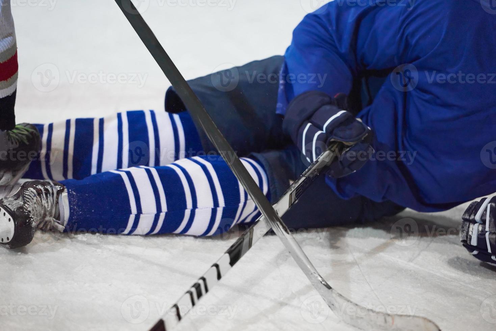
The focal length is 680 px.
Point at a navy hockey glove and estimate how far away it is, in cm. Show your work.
Position in the image: (327, 128)
Edges: (291, 101), (366, 160)
Span in the image = √((366 − 291)² + (160 − 101)²) = 95 px
Real span ≈ 20.0 cm
Depth = focal length × real span / span in the image = 680 × 20.0 / 95 = 143.2 cm
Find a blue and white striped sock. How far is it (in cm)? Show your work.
Position in the image: (164, 198)
Edges: (69, 206), (268, 191)
Span in the image = √((268 − 69)² + (206 − 191)²) = 200 px
Real span ≈ 42.0 cm
Depth = focal length × real span / span in the image = 680 × 42.0 / 200 = 142.8 cm
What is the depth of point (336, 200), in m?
1.551
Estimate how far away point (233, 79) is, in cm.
166.7
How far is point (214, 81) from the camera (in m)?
1.660
